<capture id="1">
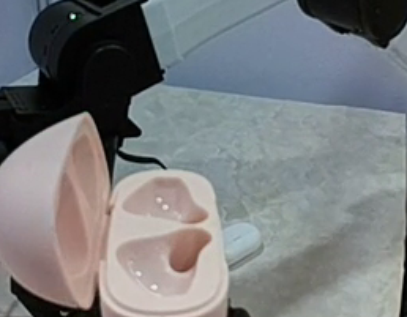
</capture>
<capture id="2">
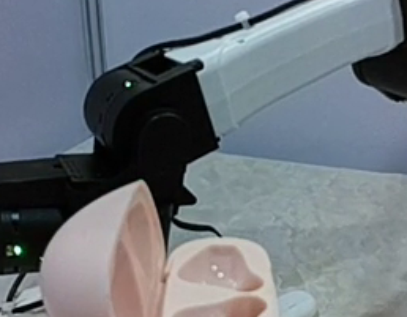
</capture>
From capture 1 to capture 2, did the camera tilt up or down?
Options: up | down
up
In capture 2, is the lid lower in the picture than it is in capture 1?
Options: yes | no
yes
